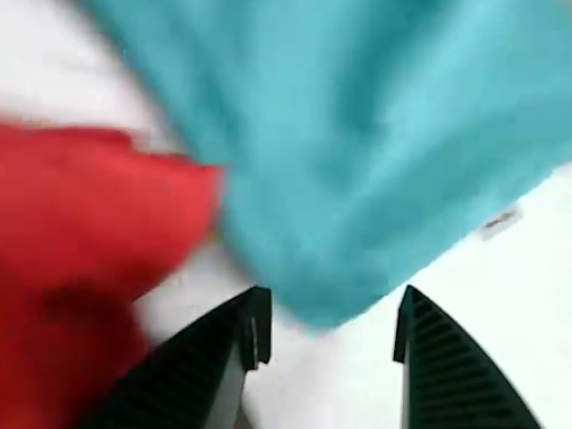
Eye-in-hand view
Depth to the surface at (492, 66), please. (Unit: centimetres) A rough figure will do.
14cm

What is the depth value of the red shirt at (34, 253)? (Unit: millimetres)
135mm

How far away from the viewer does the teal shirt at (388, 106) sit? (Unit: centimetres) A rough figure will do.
14cm

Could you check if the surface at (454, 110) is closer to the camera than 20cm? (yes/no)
yes

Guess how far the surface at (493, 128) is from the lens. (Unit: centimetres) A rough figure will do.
15cm

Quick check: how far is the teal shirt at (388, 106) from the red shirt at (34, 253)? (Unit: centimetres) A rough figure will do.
10cm

